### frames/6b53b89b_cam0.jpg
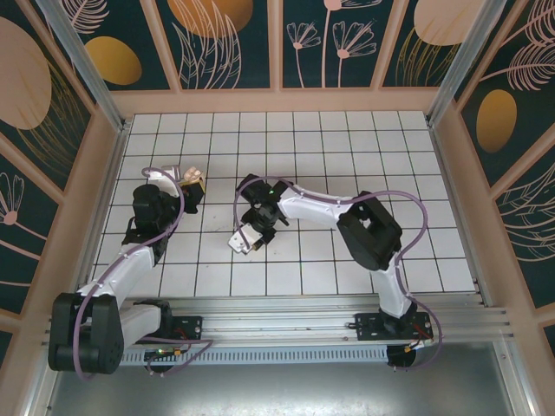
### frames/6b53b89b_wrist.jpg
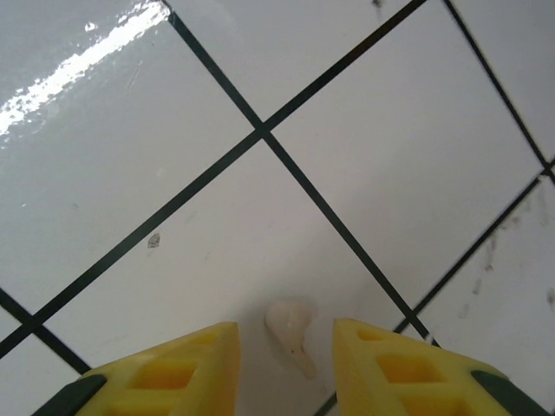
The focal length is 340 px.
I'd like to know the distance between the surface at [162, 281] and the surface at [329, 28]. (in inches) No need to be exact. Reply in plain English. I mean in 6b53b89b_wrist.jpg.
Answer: 4 in
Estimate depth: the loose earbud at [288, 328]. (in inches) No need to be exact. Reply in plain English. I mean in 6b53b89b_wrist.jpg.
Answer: About 5 in from the camera.
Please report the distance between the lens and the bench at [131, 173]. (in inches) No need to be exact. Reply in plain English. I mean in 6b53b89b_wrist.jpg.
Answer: It's 5 in away.
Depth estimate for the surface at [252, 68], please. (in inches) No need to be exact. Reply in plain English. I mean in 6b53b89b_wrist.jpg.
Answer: It's about 5 in away.
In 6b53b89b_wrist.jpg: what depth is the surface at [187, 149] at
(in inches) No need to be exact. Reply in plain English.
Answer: 5 in or so.
